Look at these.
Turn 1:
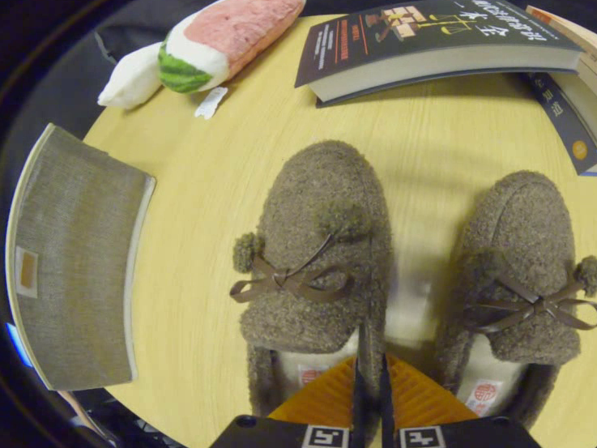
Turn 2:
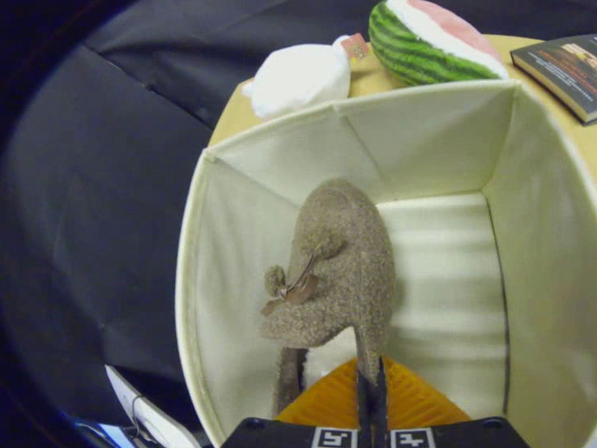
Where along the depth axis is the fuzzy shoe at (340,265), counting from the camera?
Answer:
5.2 in.
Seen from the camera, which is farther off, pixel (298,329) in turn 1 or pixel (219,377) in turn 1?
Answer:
Pixel (219,377) in turn 1.
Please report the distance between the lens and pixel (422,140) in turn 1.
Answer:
7.8 in.
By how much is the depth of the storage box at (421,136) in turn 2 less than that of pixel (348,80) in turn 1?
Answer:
2.5 in.
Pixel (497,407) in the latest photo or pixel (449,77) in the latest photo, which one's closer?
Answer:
Pixel (497,407) in the latest photo.
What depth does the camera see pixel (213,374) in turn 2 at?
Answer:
4.9 in.
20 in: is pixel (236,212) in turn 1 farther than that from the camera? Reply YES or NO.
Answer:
NO.
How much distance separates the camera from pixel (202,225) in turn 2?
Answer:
6.0 in.
